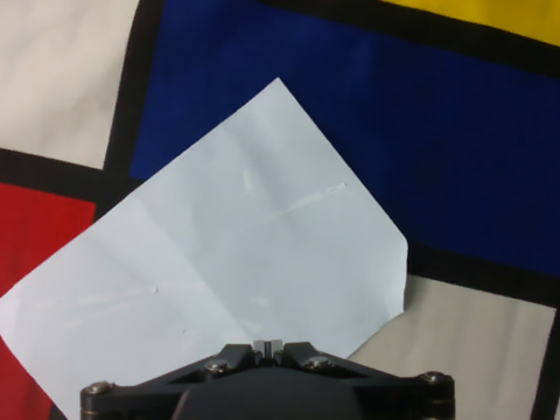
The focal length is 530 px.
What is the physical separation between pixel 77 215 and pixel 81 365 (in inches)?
4.63

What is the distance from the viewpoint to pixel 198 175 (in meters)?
0.41

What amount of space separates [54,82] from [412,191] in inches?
11.56

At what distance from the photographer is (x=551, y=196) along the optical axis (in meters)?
0.43

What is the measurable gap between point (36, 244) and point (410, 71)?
32.4 centimetres

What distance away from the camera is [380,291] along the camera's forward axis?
425 millimetres

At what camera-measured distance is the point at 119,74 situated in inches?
16.12

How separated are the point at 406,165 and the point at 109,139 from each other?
9.30 inches

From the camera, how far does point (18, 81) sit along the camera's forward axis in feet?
1.33

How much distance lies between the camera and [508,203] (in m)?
0.43

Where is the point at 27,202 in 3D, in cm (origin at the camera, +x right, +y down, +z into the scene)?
(-19.5, -0.6, 40.8)

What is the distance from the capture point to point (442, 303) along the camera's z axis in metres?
0.43

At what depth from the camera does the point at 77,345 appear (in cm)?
41.4

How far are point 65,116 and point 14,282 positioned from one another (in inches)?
5.32

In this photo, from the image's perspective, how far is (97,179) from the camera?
16.18 inches

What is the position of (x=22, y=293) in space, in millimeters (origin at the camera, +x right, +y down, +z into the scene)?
(-199, 65, 410)

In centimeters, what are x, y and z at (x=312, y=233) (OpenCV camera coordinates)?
(2.6, 1.9, 42.1)

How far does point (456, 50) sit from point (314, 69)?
116 millimetres
